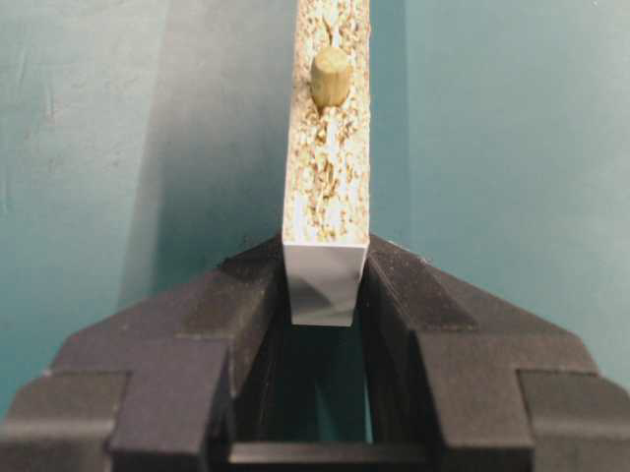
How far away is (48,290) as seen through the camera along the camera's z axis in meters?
0.136

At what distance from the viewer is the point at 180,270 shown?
0.456ft

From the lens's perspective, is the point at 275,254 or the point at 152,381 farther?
the point at 275,254

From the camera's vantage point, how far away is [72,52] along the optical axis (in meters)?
0.158

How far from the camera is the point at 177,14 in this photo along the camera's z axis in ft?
0.536

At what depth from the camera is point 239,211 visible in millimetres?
145

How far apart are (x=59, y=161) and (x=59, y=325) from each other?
40 millimetres

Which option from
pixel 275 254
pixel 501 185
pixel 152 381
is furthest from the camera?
pixel 501 185

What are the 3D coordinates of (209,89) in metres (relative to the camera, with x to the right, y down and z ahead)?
(-0.023, -0.035, 0.156)

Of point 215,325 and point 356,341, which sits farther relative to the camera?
point 356,341

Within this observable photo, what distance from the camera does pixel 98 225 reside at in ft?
0.466

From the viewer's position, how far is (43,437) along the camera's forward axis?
2.55 inches

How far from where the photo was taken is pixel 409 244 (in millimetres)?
144

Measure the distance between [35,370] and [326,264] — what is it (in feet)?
0.219

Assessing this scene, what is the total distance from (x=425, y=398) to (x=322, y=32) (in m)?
0.071

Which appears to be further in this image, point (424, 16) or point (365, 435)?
point (424, 16)

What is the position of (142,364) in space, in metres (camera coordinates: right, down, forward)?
(-0.019, 0.016, 0.074)

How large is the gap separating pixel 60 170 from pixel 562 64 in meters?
0.129

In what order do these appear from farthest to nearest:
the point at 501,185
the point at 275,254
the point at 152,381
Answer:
the point at 501,185 > the point at 275,254 > the point at 152,381

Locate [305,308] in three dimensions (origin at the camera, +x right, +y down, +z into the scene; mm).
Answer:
(1, 16, 133)

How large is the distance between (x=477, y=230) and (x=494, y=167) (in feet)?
0.057

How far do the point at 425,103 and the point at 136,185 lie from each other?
7.4 centimetres

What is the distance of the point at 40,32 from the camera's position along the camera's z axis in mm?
160
